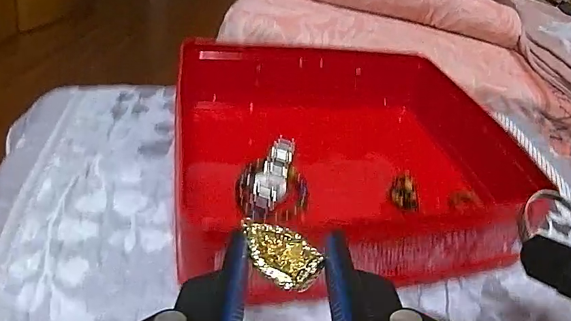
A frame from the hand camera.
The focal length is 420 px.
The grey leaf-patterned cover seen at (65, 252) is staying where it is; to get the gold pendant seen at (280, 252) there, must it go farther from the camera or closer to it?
farther
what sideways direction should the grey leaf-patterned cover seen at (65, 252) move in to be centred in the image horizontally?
right
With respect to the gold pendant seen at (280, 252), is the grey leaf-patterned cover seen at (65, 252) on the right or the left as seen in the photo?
left
